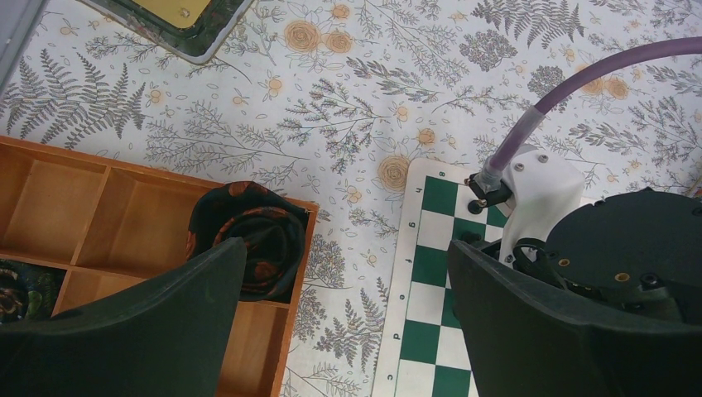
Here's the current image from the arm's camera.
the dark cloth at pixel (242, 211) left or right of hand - left
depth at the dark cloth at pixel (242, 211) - 278 mm
